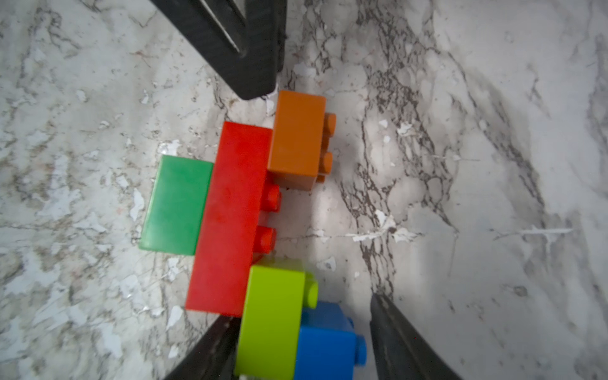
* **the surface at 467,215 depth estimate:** 11.3 cm
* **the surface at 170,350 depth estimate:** 9.5 cm
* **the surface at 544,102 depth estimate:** 12.8 cm
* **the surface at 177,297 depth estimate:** 9.9 cm
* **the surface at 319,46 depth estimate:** 12.7 cm
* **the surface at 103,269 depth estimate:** 9.9 cm
